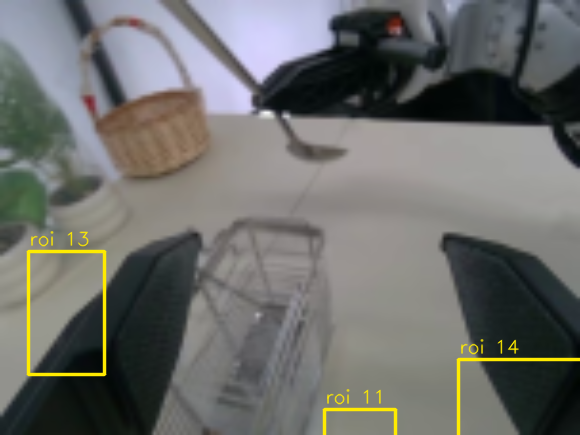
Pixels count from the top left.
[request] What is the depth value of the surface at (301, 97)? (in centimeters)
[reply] 21.3
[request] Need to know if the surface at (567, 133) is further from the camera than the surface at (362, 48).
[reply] Yes
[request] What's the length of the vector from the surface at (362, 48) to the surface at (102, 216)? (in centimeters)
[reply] 46.8
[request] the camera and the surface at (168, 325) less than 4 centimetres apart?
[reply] No
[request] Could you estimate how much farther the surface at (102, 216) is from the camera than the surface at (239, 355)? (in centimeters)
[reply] 21.3
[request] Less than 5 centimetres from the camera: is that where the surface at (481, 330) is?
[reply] No
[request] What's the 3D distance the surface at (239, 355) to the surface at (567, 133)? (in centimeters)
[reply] 33.1
